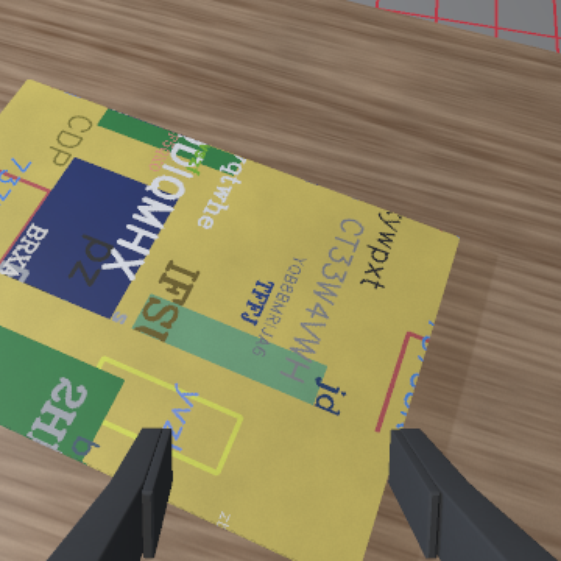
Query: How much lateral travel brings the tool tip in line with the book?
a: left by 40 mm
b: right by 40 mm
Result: a
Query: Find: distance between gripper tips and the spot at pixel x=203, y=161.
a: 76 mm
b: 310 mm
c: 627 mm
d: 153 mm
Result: d
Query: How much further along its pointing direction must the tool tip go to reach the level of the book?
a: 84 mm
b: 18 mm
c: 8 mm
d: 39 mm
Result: a
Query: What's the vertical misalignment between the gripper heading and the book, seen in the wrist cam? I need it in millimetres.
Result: up by 19 mm
